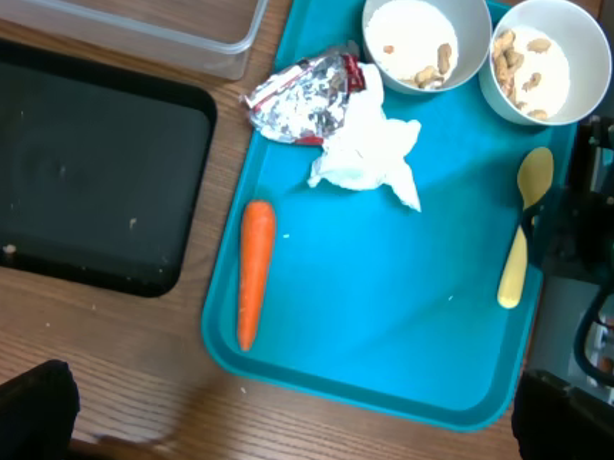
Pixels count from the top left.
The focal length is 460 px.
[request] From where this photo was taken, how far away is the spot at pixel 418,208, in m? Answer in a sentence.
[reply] The estimated depth of the spot at pixel 418,208 from the camera is 0.424 m.
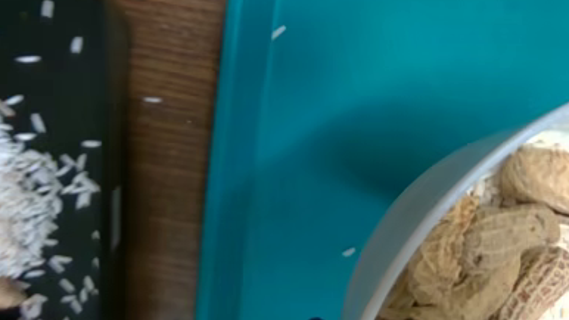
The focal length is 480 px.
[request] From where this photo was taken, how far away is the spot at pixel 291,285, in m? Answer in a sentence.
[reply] The estimated depth of the spot at pixel 291,285 from the camera is 0.201 m.
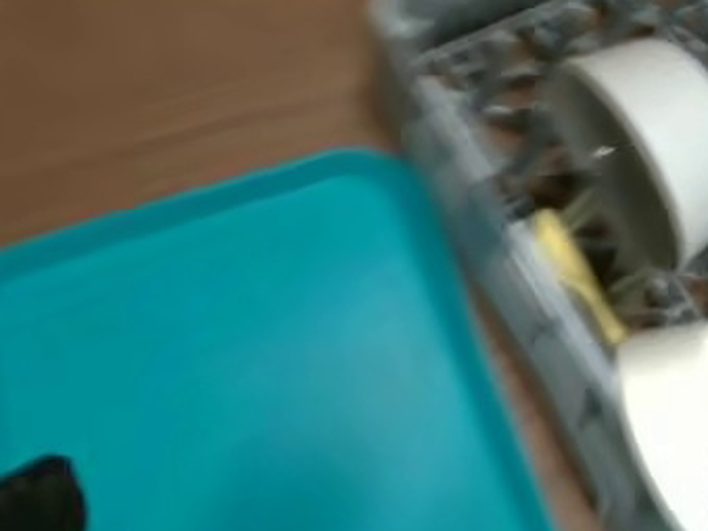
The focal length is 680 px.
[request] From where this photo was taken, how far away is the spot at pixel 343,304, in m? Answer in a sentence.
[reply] The estimated depth of the spot at pixel 343,304 from the camera is 0.435 m.
